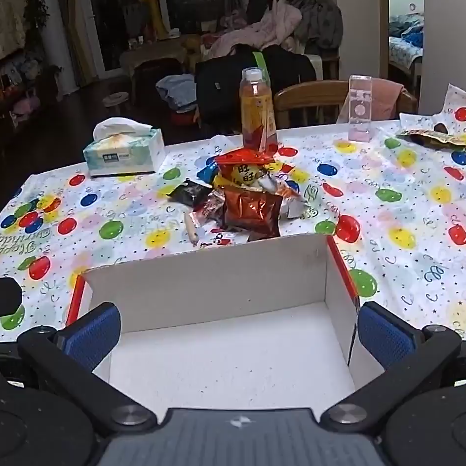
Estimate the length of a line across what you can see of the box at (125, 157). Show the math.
Real size ≈ 8.4 cm
Edges: (121, 134), (128, 173)
Size in the image = √((128 − 121)² + (173 − 134)²) = 40 px
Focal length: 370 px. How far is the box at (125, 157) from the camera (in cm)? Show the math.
Depth = focal length × real size ÷ size in the image = 370 × 8.4 ÷ 40 = 77.7 cm
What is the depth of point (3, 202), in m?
2.209
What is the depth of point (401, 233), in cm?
51.9
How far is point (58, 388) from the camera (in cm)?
6.4
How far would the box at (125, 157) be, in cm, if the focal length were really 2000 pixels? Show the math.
Depth = focal length × real size ÷ size in the image = 2000 × 8.4 ÷ 40 = 420.0 cm
